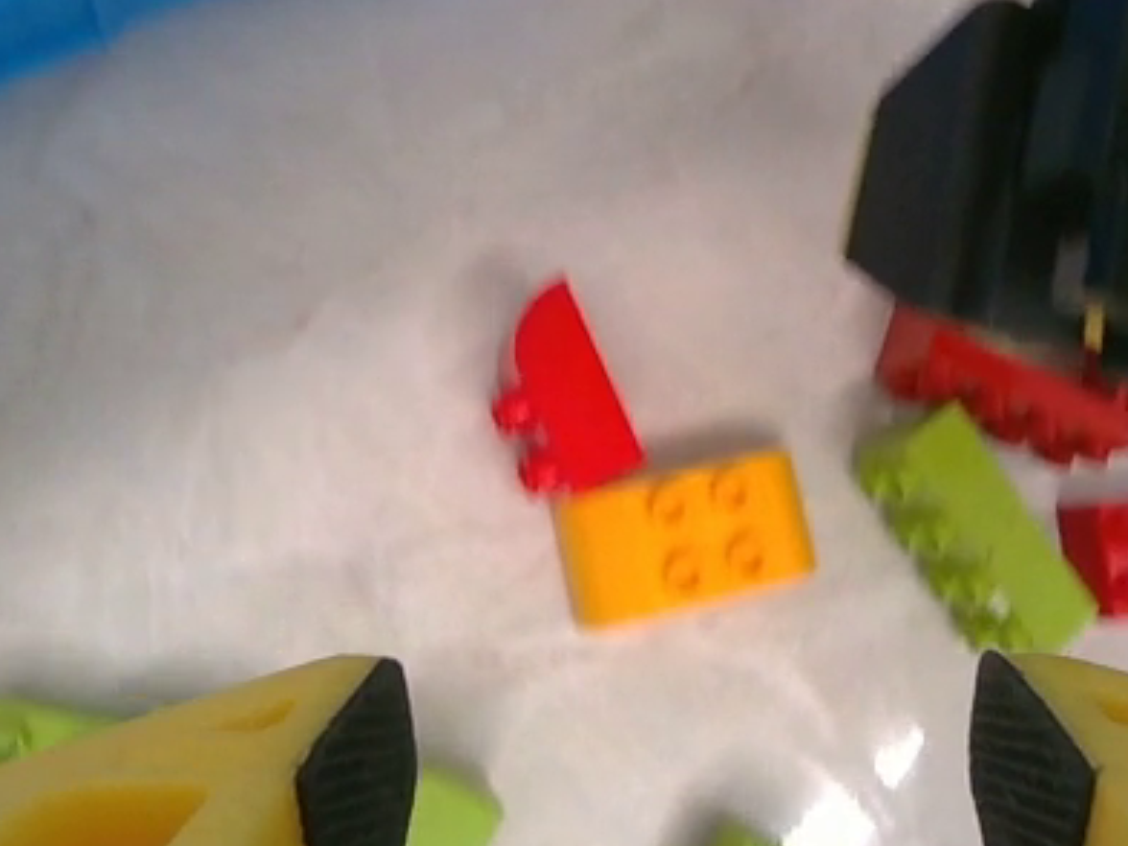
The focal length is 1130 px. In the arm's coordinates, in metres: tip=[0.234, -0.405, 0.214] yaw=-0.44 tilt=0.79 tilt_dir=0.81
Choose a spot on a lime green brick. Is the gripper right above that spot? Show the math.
Lime green brick: at (453, 810)
Where the gripper would land: (442, 657)
Offset right in the image ≈ 0.000 m
Offset up in the image ≈ -0.029 m
Image right, in the arm's axes = (cos(yaw), sin(yaw)) = (cos(-0.44), sin(-0.44)) = (0.905, -0.426)
Image up, in the arm's axes = (-sin(yaw), cos(yaw)) = (0.426, 0.905)
Move = offset right × image right + offset up × image up = 0.000 × (0.905, -0.426) + (-0.029) × (0.426, 0.905) = (-0.012, -0.026) m
Goal = tip + move = (0.234, -0.405) + (-0.012, -0.026) = (0.222, -0.431) m
Length of the move = √((-0.012)² + (-0.026)²) = 0.029 m
Lined up (within 0.02 m)? 0.029 ≥ 0.02, so no
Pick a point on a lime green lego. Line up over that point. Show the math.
Lime green lego: at (1008, 588)
Where the gripper would land: (442, 657)
Offset right in the image ≈ 0.132 m
Offset up in the image ≈ 0.016 m
Image right, in the arm's axes = (cos(yaw), sin(yaw)) = (cos(-0.44), sin(-0.44)) = (0.905, -0.426)
Image up, in the arm's axes = (-sin(yaw), cos(yaw)) = (0.426, 0.905)
Move = offset right × image right + offset up × image up = 0.132 × (0.905, -0.426) + 0.016 × (0.426, 0.905) = (0.126, -0.042) m
Goal = tip + move = (0.234, -0.405) + (0.126, -0.042) = (0.360, -0.447) m
Length of the move = √(0.126² + (-0.042)²) = 0.133 m
Lined up already (within 0.02 m)? 0.133 ≥ 0.02, so no
